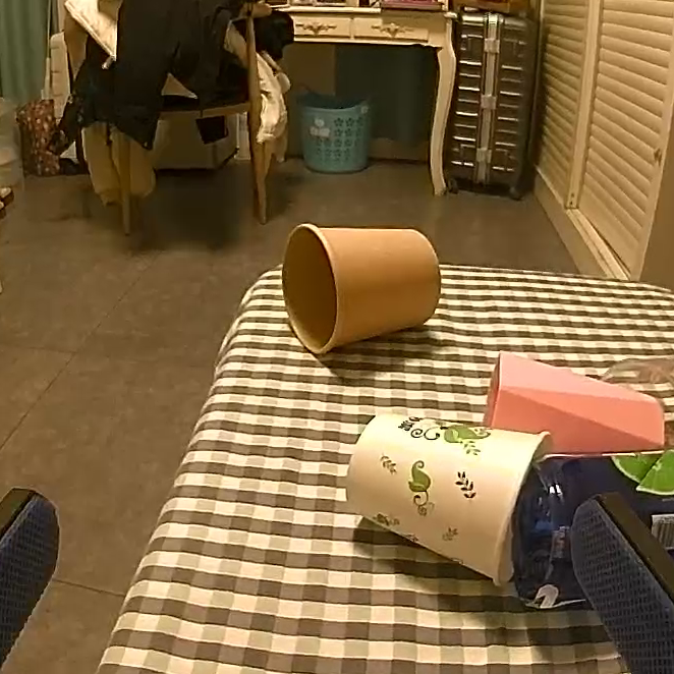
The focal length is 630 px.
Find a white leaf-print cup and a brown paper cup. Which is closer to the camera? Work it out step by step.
White leaf-print cup: pixel (445, 493), depth ≈ 24.7 cm
Brown paper cup: pixel (360, 286), depth ≈ 40.4 cm
Compare the depths: 24.7 < 40.4
Closer to the camera: white leaf-print cup
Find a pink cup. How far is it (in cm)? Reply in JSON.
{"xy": [572, 406], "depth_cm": 29.1}
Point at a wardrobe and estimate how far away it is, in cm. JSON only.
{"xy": [643, 30], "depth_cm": 127.0}
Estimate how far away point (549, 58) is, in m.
2.19
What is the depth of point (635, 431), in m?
0.28
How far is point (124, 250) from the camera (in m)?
1.87
